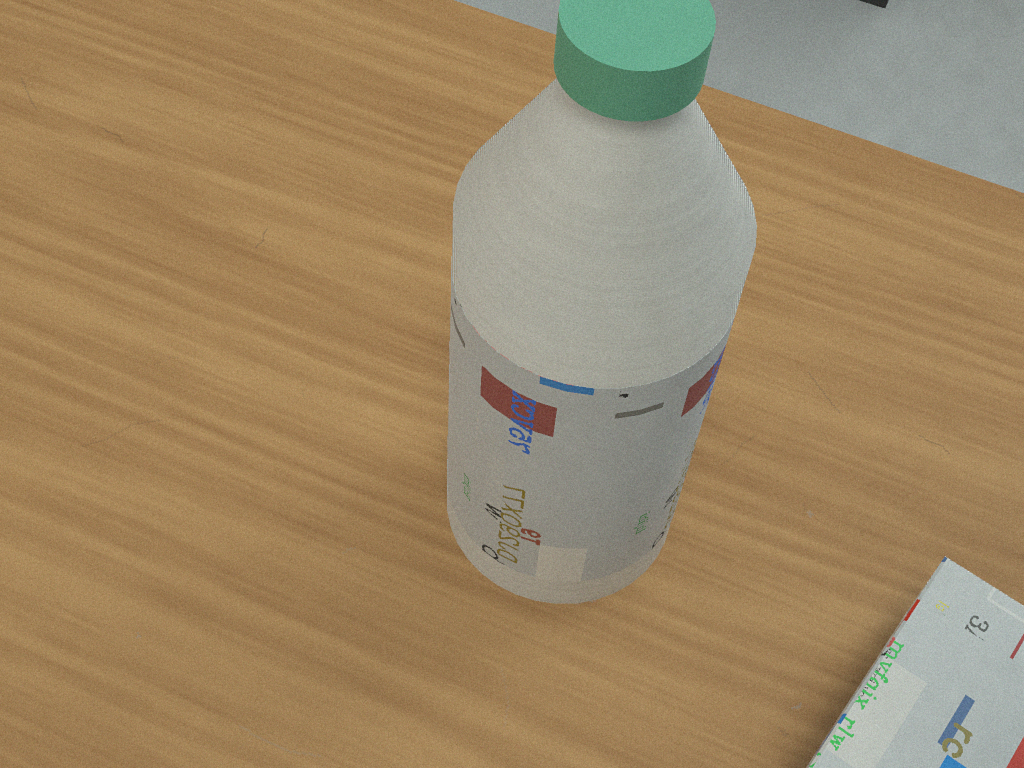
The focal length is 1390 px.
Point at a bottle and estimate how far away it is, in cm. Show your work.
Location: (591, 304)
Edge pixels: (451, 298), (737, 304)
Size in the image = √((737 - 451)² + (304 - 298)²) = 286 px
Actual size ≈ 6.5 cm
Depth = focal length × actual size / size in the image = 1390 × 6.5 / 286 = 31.6 cm
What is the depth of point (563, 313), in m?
0.292
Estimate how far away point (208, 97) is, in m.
0.508
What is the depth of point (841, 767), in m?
0.342
